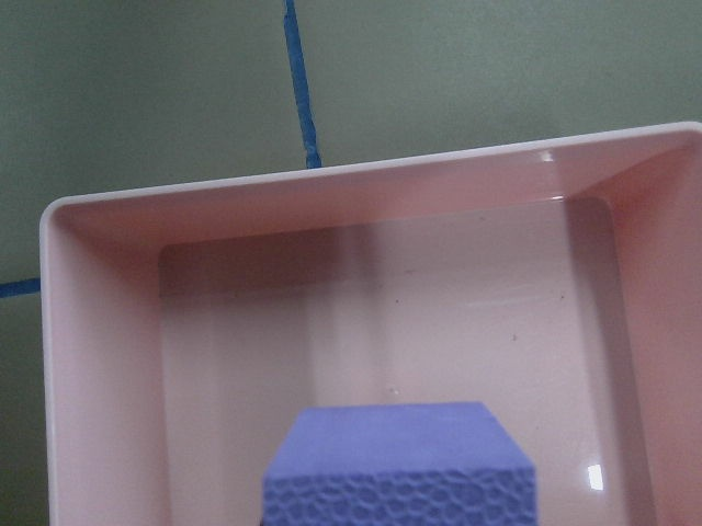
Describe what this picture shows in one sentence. A purple block with a bumpy textured front appears at the bottom edge, in front of an otherwise empty-looking pink plastic bin on a grey-green surface marked with strips of blue tape.
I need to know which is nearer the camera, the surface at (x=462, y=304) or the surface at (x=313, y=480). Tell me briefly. the surface at (x=313, y=480)
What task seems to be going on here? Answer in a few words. Probably moving a block into or out of a bin
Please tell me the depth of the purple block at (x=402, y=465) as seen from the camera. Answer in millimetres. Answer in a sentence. I'd estimate 132 millimeters.
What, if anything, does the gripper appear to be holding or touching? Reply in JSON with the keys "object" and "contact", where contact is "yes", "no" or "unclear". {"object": "purple block with a bumpy textured front", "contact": "unclear"}
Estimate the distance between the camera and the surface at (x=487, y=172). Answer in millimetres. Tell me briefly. Depth: 264 millimeters.
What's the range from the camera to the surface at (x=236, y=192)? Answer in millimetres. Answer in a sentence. The depth is 257 millimeters.
